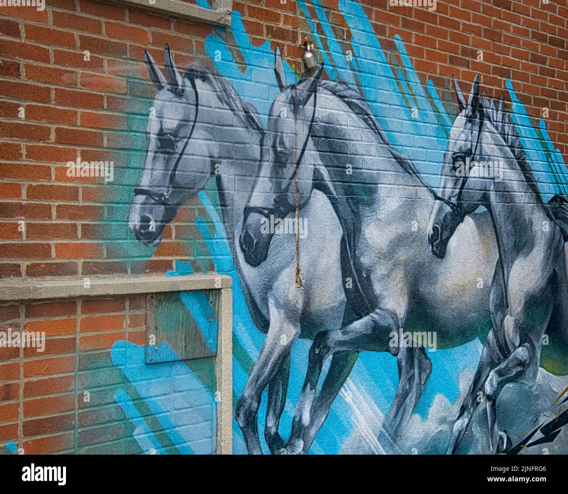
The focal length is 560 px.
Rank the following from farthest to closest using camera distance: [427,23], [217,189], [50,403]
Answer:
[427,23]
[217,189]
[50,403]

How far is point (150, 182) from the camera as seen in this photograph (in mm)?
3123

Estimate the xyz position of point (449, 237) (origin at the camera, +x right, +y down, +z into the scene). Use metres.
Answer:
(1.29, -0.07, 4.41)

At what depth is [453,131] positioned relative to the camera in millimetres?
4469

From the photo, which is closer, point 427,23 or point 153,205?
point 153,205

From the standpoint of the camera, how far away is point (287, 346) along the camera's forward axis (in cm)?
362

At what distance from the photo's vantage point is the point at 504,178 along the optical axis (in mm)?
4777

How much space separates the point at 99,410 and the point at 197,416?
1.89 feet

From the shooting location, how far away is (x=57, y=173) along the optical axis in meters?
2.83

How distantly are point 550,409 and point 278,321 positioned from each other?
2.94m

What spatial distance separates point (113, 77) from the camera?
3.01 metres

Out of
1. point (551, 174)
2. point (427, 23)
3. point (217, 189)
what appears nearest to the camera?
point (217, 189)

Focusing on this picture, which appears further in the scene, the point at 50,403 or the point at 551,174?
the point at 551,174

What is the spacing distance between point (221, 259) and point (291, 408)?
1.09 m

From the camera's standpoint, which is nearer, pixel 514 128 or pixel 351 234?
pixel 351 234

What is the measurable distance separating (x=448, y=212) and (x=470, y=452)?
1.90 meters

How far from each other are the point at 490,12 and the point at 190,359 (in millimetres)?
3734

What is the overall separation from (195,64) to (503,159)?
2828mm

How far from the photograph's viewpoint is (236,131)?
343cm

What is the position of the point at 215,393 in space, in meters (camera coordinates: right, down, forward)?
(-0.40, 0.86, 3.34)

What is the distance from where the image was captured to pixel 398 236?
4113 mm

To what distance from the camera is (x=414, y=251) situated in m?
4.20

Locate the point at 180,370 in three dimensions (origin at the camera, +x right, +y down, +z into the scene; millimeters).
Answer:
(-589, 698, 3203)
